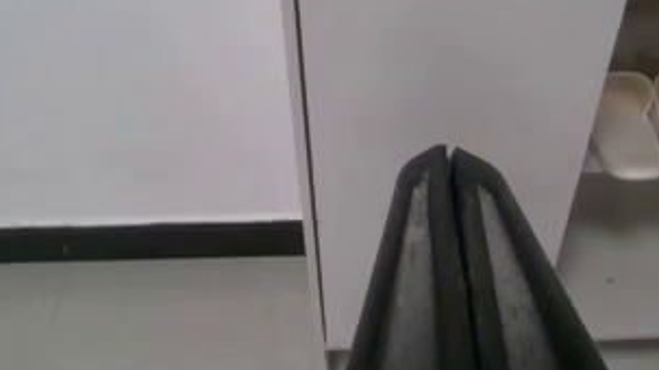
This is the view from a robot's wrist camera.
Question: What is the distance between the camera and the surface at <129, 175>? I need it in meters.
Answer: Depth: 1.115 m.

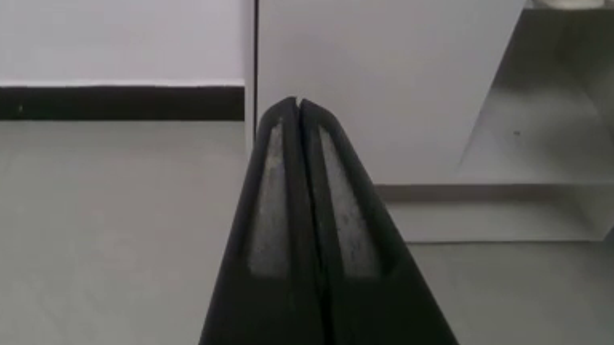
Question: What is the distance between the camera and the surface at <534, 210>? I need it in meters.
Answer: Depth: 0.893 m.

